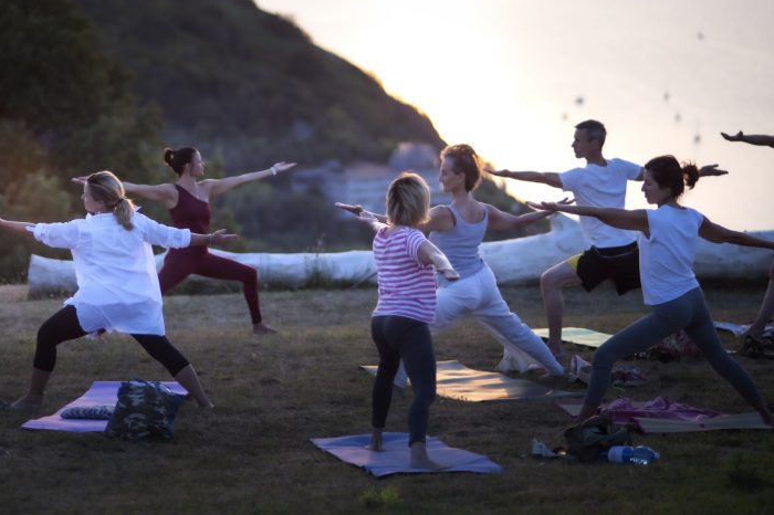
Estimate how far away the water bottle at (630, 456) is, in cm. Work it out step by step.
Opposite edges: (607, 455), (659, 456)
Actual size ~ 36.5 cm
Size in the image = sqrt((659 - 607)**2 + (456 - 455)**2) = 52 px
Focal length ~ 1270 px
Distance = focal length * actual size / size in the image = 1270 * 36.5 / 52 = 891.4 cm
